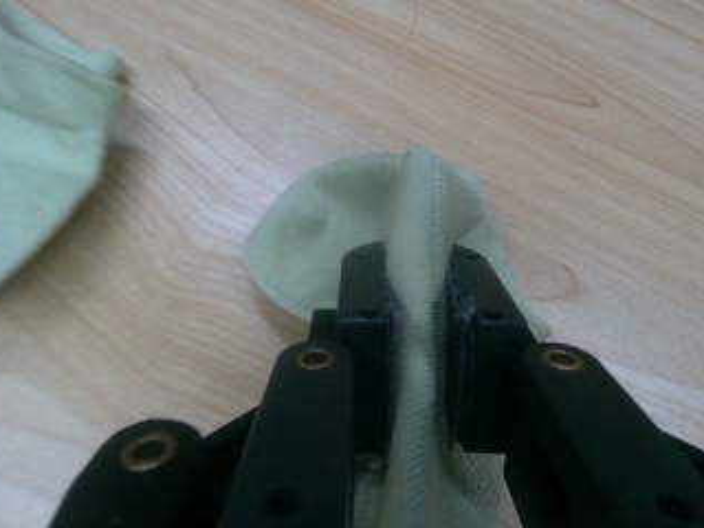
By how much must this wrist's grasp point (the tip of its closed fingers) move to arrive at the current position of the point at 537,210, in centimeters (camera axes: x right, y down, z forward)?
(4.2, -2.2, 2.4)

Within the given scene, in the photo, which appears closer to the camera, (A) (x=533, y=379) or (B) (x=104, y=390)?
(A) (x=533, y=379)

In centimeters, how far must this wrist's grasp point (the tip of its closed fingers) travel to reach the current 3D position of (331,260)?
2.1

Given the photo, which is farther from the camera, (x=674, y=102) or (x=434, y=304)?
(x=674, y=102)

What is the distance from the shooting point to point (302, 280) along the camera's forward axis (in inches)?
3.98

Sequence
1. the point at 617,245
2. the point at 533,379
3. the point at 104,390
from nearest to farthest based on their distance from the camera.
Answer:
the point at 533,379
the point at 104,390
the point at 617,245

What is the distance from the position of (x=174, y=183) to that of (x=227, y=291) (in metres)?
0.036

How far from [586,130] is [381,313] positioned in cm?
11.2

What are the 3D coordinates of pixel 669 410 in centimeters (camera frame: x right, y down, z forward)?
(7.9, 3.6, 11.6)

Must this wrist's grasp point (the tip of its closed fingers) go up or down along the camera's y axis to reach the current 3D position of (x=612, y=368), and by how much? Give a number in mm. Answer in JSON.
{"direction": "down", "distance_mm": 20}

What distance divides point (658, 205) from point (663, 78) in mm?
52

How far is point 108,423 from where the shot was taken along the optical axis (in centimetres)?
10.9

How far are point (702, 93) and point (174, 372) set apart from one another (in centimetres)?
18.5

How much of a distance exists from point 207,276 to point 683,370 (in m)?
0.124

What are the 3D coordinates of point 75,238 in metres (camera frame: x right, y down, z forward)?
(-0.072, -0.007, 0.125)

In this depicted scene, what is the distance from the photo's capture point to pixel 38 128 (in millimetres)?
121

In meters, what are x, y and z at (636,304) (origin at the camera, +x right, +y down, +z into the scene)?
(0.077, 0.011, 0.127)

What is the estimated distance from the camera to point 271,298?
10.8cm

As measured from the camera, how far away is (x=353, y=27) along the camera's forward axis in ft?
0.522

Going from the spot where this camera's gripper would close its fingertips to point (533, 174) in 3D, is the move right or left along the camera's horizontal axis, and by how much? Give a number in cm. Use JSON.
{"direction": "right", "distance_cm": 4.3}

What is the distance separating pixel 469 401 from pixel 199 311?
0.238ft

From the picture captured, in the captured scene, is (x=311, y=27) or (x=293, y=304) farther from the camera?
(x=311, y=27)

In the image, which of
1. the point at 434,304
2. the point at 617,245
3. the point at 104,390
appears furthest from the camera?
the point at 617,245

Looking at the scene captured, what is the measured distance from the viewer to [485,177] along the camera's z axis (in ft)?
0.457

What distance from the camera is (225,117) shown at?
5.60 inches

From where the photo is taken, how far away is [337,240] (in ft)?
0.335

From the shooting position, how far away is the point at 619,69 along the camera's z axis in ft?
0.521
